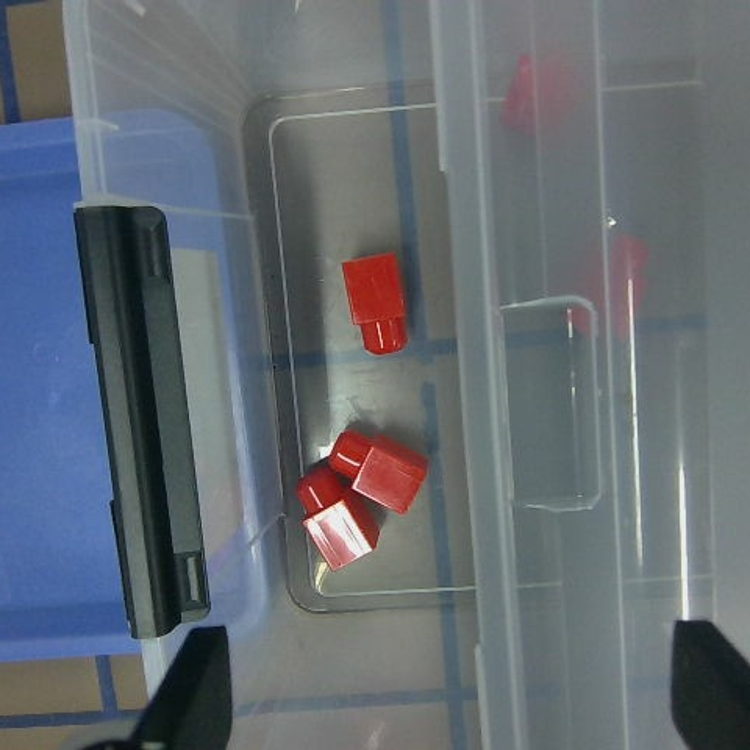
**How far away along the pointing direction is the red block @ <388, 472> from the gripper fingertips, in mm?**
~263mm.

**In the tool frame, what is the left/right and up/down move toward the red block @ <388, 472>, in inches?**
0.6in to the left, 1.1in down.

